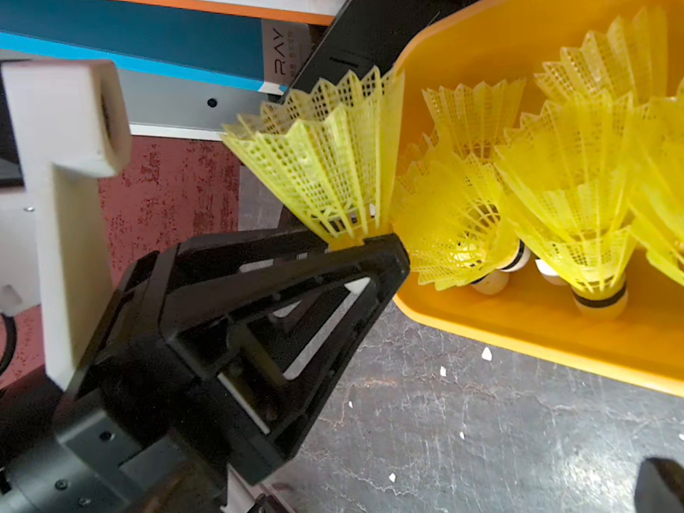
Using depth, how far is point (682, 221) from point (682, 128)?
1) 15.7 centimetres
2) 7.8 centimetres
3) 3.8 centimetres
3
How far apart are point (532, 395) and point (166, 366) in real space, point to point?
1) 37.2 centimetres
2) 22.3 centimetres
2
Which is at a greater distance from the camera, point (515, 202) or point (166, 366)?
1) point (515, 202)
2) point (166, 366)
1
Work out whether point (532, 395) or point (682, 128) is the more distant one.
1) point (682, 128)
2) point (532, 395)
2
Hey, which is nearer the camera, point (76, 466) or point (404, 35)?
1) point (404, 35)
2) point (76, 466)
2
